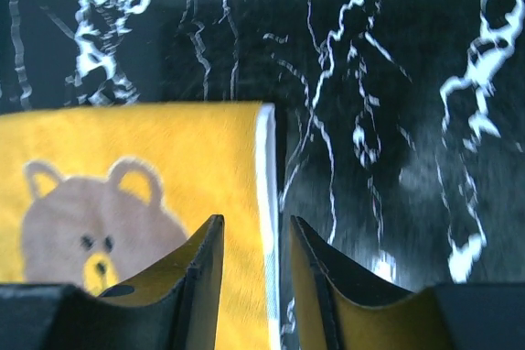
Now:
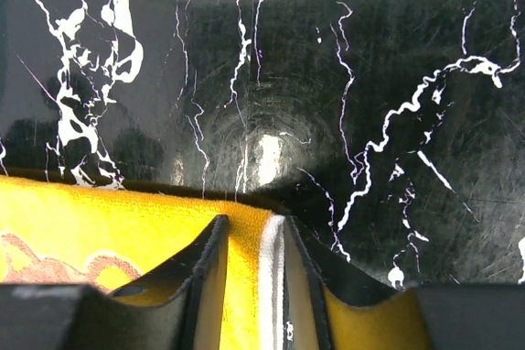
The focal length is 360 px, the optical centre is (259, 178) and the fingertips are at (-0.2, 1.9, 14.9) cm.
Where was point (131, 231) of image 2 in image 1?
[147, 136]
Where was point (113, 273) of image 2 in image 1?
[132, 178]
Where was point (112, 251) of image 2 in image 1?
[131, 157]
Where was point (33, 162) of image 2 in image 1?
[53, 97]
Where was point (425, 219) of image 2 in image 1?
[375, 86]
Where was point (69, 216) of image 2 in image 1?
[91, 133]
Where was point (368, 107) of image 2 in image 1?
[327, 6]
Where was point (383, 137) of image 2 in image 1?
[340, 27]
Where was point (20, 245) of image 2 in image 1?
[45, 171]
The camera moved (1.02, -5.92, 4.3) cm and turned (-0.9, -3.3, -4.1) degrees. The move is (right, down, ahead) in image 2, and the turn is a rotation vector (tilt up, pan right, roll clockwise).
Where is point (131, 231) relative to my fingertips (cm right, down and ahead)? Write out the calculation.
Match in image 1: (147, 136)
Lens distortion: small
Corrected for the turn = (147, 136) rotated by (0.9, 3.3, 4.1) degrees = (173, 124)
Shift in y = 124 - 231 = -107 px
Pixels from centre = 124 - 178 = -54 px
Depth = (focal length * move down - pixels from centre * move ahead) / shift = (360 * (-5.92) - (-54) * 4.3) / (-107) = (-2131.2 - (-232.2)) / (-107) = -1899 / (-107) = 17.7 cm
Right of the camera = (x - centre x) * depth / focal length = (131 - 259) * 17.7 / 360 = -6.3 cm
Down from the camera = (y - centre y) * depth / focal length = (231 - 178) * 17.7 / 360 = 2.6 cm
Offset = (right, down, depth) - fingertips = (-6.3, 2.6, 17.7) - (-0.2, 1.9, 14.9) = (-6.1, 0.7, 2.8) cm
Would closing now pinch that exact spot? no
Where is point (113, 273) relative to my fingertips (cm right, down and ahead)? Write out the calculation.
Match in image 1: (132, 178)
Lens distortion: small
Corrected for the turn = (132, 178) rotated by (0.9, 3.3, 4.1) degrees = (155, 164)
Shift in y = 164 - 273 = -109 px
Pixels from centre = 164 - 178 = -14 px
Depth = (focal length * move down - pixels from centre * move ahead) / shift = (360 * (-5.92) - (-14) * 4.3) / (-109) = (-2131.2 - (-60.2)) / (-109) = -2071 / (-109) = 19.0 cm
Right of the camera = (x - centre x) * depth / focal length = (113 - 259) * 19.0 / 360 = -7.7 cm
Down from the camera = (y - centre y) * depth / focal length = (273 - 178) * 19.0 / 360 = 5.0 cm
Offset = (right, down, depth) - fingertips = (-7.7, 5.0, 19.0) - (-0.2, 1.9, 14.9) = (-7.5, 3.1, 4.1) cm
Would closing now pinch that exact spot? no
